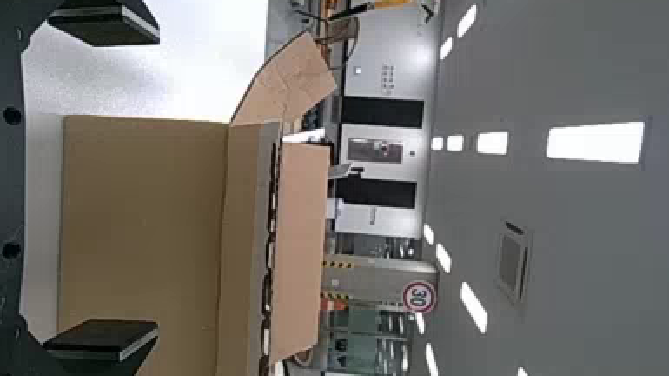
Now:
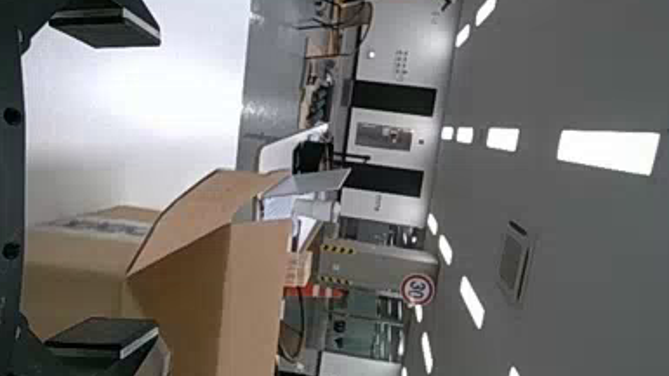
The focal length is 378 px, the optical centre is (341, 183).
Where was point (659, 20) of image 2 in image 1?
[632, 17]
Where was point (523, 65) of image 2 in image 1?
[507, 70]
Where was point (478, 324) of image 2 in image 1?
[482, 328]
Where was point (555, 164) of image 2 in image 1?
[545, 162]
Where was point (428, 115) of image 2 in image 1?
[417, 127]
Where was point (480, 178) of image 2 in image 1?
[473, 184]
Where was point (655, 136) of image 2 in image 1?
[640, 125]
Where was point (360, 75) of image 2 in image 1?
[348, 91]
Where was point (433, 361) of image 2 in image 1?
[439, 372]
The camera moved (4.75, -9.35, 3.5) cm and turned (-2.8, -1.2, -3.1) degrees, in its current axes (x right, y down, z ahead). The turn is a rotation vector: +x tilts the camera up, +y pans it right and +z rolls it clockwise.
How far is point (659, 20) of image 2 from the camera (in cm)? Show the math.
In image 1: (632, 17)
Lens distortion: small
Without the rotation = (632, 17) rotated by (2.8, 1.2, 3.1) degrees = (661, 8)
Shift in y = 8 - 20 = -12 px
Pixels from centre = 8 - 183 = -175 px
Depth = (focal length * move down - pixels from centre * move ahead) / shift = (378 * (-9.35) - (-175) * 3.5) / (-12) = (-3534.3 - (-612.5)) / (-12) = -2921.8 / (-12) = 243.5 cm
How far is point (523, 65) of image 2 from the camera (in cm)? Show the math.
In image 1: (507, 70)
Lens distortion: small
Without the rotation = (507, 70) rotated by (2.8, 1.2, 3.1) degrees = (526, 58)
Shift in y = 58 - 65 = -7 px, too small to triangulate
Depth by eye: about 492.9 cm
